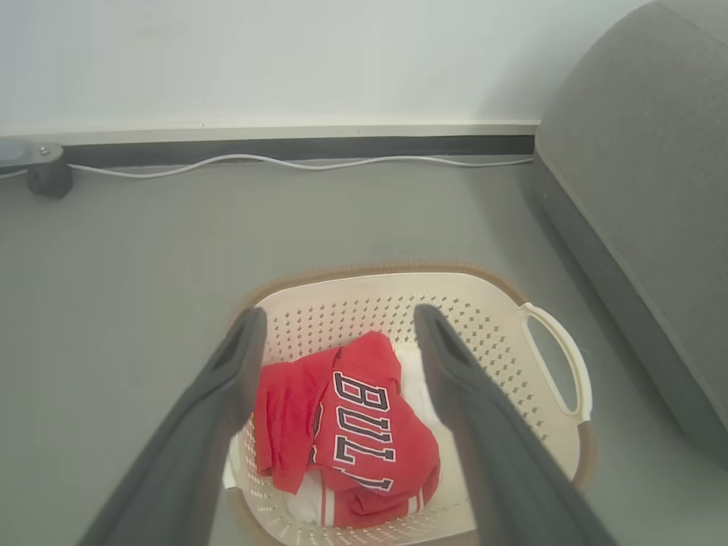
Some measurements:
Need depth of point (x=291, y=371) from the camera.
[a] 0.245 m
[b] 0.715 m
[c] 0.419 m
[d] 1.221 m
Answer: [c] 0.419 m
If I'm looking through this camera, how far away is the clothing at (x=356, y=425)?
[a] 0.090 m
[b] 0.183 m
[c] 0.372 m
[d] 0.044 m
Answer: [c] 0.372 m
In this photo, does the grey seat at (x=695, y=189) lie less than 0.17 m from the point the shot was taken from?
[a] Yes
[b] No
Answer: [b] No
